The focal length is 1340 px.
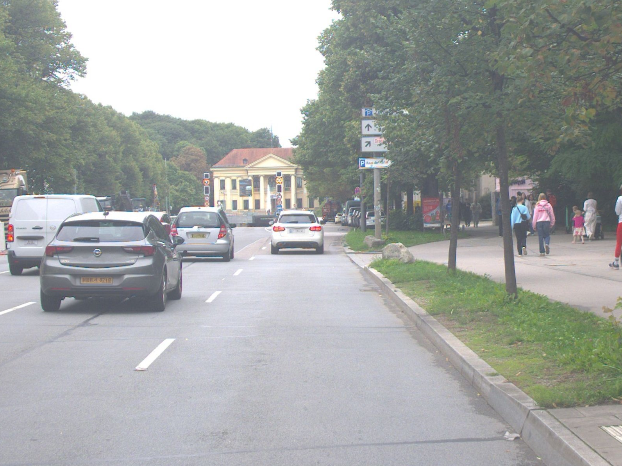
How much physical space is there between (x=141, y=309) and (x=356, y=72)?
45071 mm

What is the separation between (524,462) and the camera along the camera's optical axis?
795cm

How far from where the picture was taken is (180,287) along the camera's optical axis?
20.4 m

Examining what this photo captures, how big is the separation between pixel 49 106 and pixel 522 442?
58.5m

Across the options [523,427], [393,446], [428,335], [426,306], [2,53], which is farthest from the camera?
[2,53]

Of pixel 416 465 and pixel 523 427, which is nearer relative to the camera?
pixel 416 465

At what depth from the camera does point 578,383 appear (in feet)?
32.3

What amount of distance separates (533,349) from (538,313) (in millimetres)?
3119

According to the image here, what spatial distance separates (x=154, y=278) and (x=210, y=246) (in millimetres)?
18861

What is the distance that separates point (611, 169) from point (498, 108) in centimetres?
3390

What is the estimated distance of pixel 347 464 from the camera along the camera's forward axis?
25.6 ft

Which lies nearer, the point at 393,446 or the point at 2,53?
the point at 393,446

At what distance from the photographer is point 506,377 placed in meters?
10.6

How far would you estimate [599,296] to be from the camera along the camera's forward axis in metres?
17.7

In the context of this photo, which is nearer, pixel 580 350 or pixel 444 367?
pixel 580 350

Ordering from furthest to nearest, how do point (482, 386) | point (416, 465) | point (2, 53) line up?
1. point (2, 53)
2. point (482, 386)
3. point (416, 465)

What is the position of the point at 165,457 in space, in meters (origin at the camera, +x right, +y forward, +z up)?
(-0.88, 8.07, -1.34)

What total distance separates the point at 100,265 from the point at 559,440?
36.8ft

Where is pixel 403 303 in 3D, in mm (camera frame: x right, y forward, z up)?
(1364, 19872, -1041)

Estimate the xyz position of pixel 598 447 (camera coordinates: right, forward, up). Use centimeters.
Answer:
(159, 738, -118)

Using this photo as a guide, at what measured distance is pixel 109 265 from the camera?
18.4 meters

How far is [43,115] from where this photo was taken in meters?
75.3

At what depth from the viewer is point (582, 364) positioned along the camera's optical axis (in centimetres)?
1072
